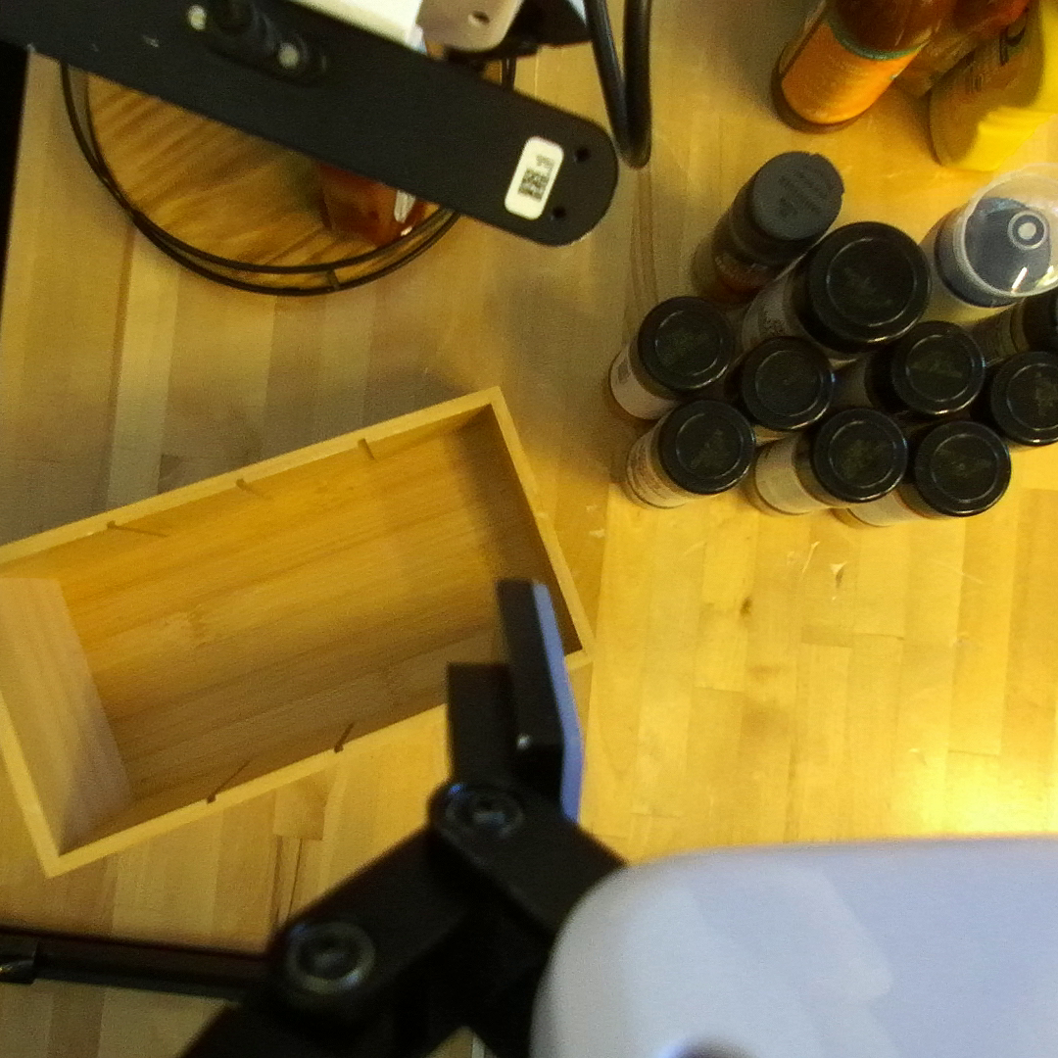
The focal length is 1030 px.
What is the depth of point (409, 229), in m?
0.55
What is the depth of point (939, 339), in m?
0.47
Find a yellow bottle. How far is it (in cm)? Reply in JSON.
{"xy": [1029, 74], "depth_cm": 48.6}
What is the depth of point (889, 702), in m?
0.57
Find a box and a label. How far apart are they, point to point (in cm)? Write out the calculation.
Box: pixel (225, 626), depth ≈ 57.2 cm
Label: pixel (539, 167), depth ≈ 25.8 cm
Gap across the image ≈ 19.3 cm
Depth gap = 57.2 - 25.8 = 31.4 cm
Straight-line distance = √(gap across the image² + depth gap²) = √(19.3² + 31.4²) = 36.9 cm
